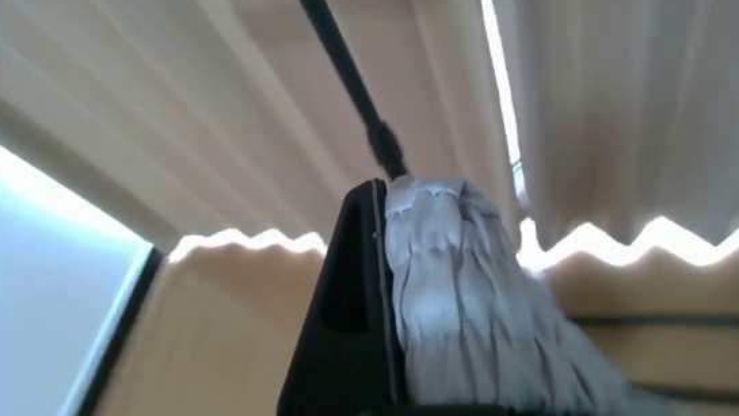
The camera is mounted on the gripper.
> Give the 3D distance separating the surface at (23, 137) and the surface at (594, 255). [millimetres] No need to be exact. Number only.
1511
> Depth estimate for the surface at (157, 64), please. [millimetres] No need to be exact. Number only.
870
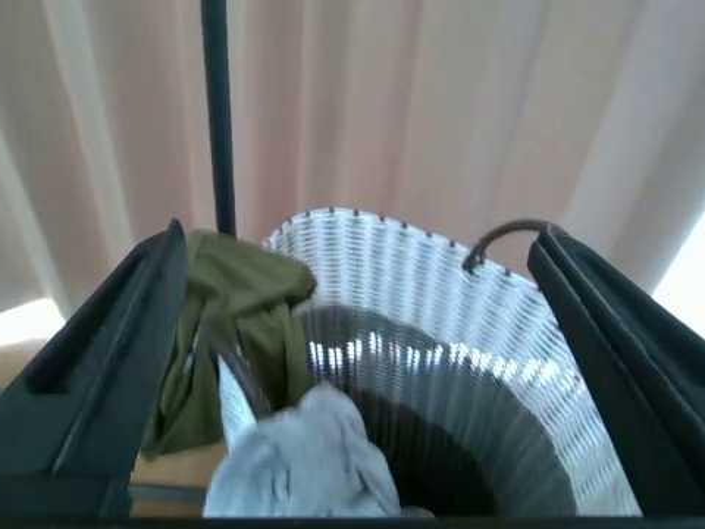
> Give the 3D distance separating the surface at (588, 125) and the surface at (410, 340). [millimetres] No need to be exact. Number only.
410
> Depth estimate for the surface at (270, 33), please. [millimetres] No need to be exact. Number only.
662
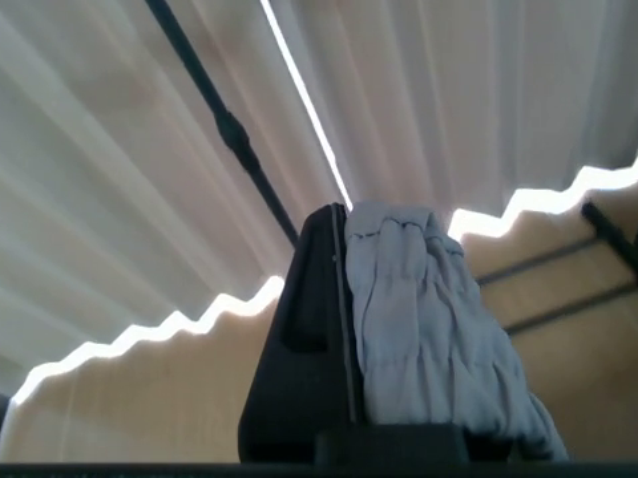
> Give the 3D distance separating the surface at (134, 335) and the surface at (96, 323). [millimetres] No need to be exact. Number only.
132
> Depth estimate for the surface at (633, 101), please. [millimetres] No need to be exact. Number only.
1049
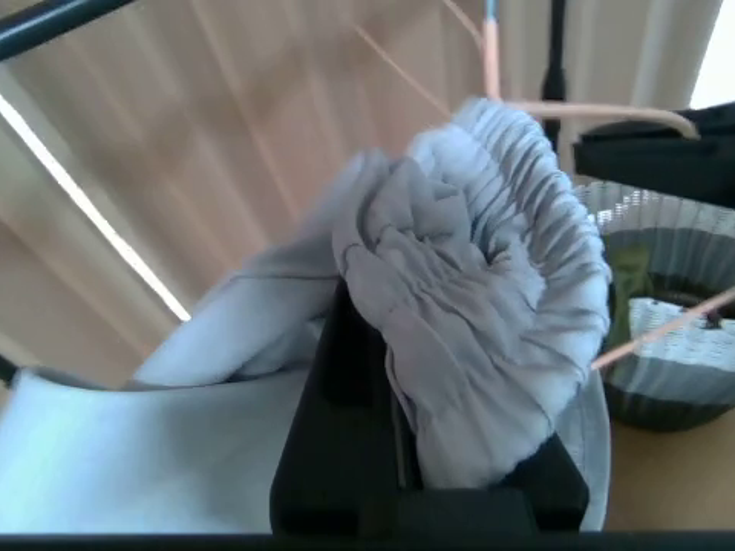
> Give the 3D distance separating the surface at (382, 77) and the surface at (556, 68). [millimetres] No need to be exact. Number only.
302
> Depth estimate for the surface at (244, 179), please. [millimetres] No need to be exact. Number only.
809
